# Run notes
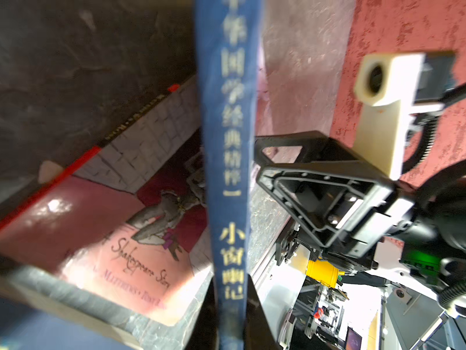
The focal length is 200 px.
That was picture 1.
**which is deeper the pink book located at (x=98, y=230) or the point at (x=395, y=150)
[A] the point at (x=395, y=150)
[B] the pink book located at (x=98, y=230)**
A

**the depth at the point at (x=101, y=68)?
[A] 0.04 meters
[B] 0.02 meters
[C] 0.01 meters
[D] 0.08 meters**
D

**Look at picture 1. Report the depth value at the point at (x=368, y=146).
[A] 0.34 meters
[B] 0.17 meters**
B

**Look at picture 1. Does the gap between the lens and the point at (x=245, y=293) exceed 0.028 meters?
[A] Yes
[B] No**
A

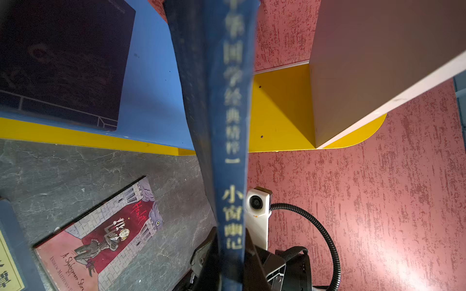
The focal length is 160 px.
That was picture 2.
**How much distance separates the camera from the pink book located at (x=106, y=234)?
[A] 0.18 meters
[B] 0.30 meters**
B

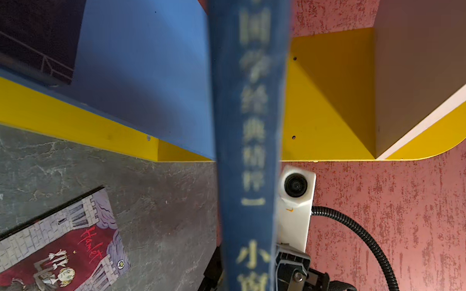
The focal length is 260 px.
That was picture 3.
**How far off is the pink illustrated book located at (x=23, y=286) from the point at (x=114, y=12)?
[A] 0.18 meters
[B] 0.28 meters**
B

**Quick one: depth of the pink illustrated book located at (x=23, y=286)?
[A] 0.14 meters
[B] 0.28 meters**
B

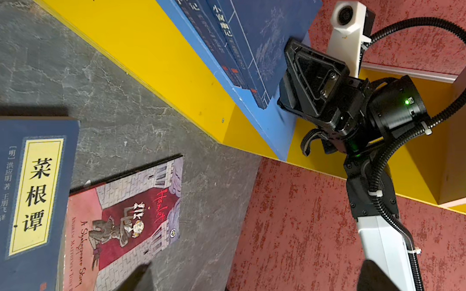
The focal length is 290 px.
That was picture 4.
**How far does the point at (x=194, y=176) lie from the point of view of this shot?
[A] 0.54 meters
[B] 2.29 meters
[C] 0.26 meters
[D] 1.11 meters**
A

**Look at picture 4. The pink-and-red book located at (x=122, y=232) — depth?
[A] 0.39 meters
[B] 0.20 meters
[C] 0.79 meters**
A

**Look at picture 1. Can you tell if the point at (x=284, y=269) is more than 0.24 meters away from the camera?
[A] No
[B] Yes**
B

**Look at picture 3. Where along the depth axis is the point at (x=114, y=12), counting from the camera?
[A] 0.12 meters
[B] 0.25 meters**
B

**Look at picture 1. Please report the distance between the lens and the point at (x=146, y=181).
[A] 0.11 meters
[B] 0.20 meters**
A

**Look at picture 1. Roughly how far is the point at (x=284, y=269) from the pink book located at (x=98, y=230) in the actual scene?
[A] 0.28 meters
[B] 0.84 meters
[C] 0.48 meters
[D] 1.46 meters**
C

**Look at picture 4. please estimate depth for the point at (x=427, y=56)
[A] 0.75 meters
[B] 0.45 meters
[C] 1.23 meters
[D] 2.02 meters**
A

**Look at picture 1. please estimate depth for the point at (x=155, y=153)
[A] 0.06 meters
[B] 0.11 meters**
B

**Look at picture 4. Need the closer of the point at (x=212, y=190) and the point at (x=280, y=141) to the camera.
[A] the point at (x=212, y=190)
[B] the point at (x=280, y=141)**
B

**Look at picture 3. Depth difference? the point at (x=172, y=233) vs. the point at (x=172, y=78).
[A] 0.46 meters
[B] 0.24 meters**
B

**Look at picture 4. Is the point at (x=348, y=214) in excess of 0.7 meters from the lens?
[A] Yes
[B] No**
A

